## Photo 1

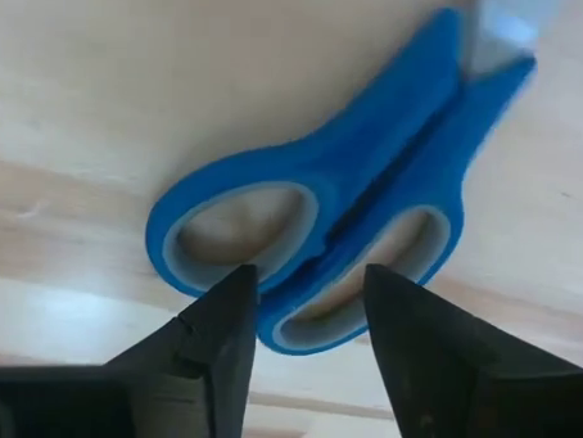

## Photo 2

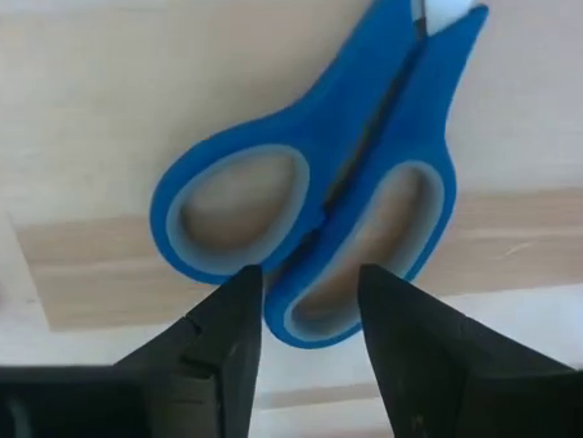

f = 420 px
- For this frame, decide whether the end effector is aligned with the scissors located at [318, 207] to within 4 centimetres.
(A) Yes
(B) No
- A
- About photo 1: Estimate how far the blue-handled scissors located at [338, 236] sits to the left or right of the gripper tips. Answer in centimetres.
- 0.7 centimetres right
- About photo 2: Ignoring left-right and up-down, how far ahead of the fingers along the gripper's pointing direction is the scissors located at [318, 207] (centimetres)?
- 1.1 centimetres
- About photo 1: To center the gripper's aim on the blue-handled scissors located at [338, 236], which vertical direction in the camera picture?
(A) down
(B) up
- B
